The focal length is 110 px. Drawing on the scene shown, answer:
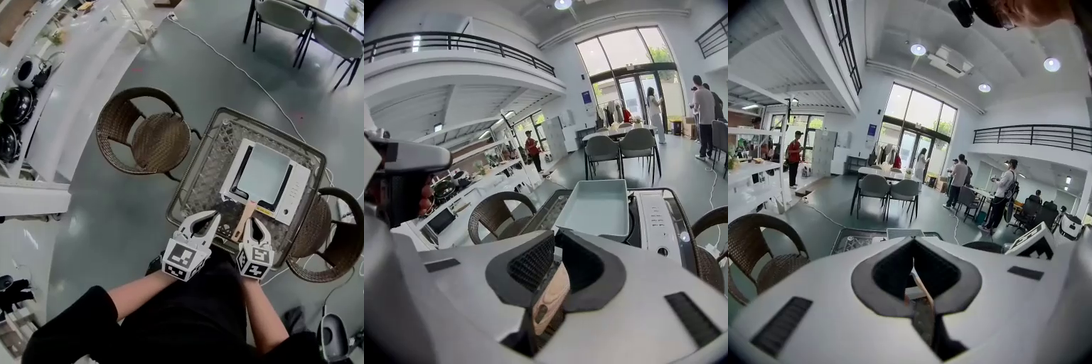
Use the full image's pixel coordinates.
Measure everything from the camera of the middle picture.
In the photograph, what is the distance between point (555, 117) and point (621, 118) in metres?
2.725

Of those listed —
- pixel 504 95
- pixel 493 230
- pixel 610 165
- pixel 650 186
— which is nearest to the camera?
pixel 493 230

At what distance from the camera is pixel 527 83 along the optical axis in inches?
80.41

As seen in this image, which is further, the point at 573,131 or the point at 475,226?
the point at 573,131

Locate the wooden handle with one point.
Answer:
[550, 302]

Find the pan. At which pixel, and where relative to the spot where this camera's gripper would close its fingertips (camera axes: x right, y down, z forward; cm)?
(601,205), offset (15.4, 1.9, 17.2)

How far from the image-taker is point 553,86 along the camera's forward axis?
280.2 centimetres

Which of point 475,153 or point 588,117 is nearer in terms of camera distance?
point 475,153

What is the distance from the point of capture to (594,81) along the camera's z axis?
9.359 ft

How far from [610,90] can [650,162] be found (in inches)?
134.55

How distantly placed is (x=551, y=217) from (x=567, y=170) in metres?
2.228

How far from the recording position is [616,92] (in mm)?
2656

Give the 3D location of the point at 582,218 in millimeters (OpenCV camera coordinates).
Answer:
(95, 97, 272)

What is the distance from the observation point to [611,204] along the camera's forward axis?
10.54 inches

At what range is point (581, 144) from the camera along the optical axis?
4233mm

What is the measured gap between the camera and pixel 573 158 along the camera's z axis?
345.8 centimetres

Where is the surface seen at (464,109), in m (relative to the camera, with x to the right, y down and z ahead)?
(-2.441, -2.076, 2.432)

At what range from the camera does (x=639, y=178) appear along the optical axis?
4.343 feet

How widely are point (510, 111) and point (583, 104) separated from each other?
273.2 cm
